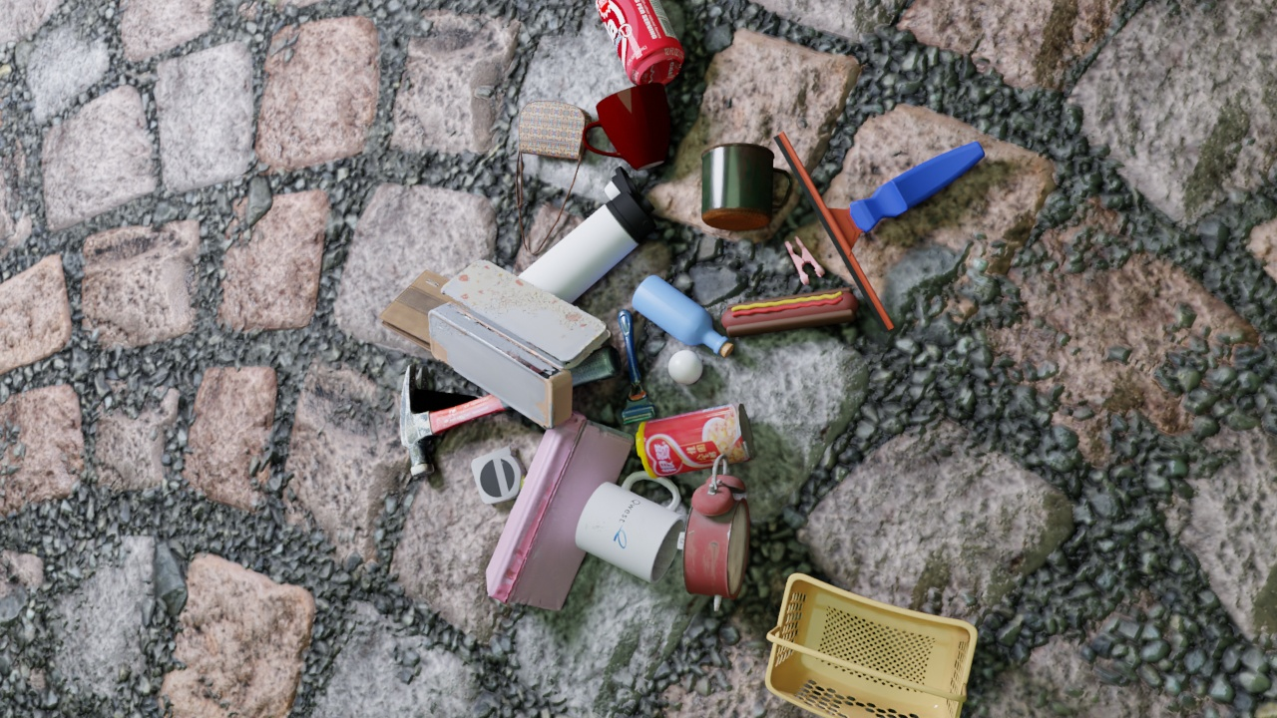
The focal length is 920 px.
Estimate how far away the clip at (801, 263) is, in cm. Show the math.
Edges: (785, 241), (809, 283)
Real size ≈ 5.6 cm
Size in pixels = sqrt((809 - 785)^2 + (283 - 241)^2) = 48 px
Depth = focal length * real size / size in pixels = 920 * 5.6 / 48 = 107.3 cm
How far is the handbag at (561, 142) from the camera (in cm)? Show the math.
Edges: (548, 100), (536, 255)
Real size ≈ 20.1 cm
Size in pixels = sqrt((548 - 536)^2 + (255 - 100)^2) = 155 px
Depth = focal length * real size / size in pixels = 920 * 20.1 / 155 = 119.3 cm
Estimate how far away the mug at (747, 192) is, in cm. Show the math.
Edges: (701, 186), (792, 186)
Real size ≈ 10.6 cm
Size in pixels = 792 - 701 = 91 px
Depth = focal length * real size / size in pixels = 920 * 10.6 / 91 = 107.2 cm
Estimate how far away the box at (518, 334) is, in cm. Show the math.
Edges: (427, 312), (572, 391)
Real size ≈ 19.2 cm
Size in pixels = sqrt((572 - 427)^2 + (391 - 312)^2) = 165 px
Depth = focal length * real size / size in pixels = 920 * 19.2 / 165 = 107.1 cm
